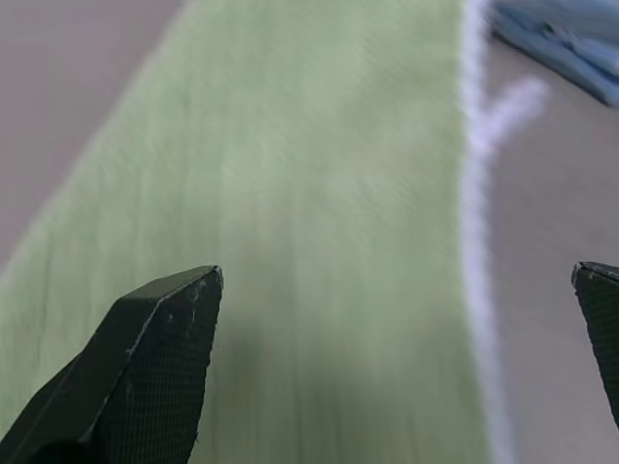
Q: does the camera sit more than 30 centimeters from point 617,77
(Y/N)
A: Y
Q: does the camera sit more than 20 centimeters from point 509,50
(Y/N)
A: Y
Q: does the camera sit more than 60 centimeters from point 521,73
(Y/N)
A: N
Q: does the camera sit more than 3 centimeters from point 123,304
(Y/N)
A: Y
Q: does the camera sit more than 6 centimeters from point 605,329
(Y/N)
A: Y
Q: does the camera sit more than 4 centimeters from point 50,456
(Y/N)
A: Y
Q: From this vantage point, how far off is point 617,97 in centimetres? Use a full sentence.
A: Judging by eye, point 617,97 is 39 centimeters from the camera.
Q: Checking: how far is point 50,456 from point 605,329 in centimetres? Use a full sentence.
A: The distance from point 50,456 to point 605,329 is 9 centimeters.
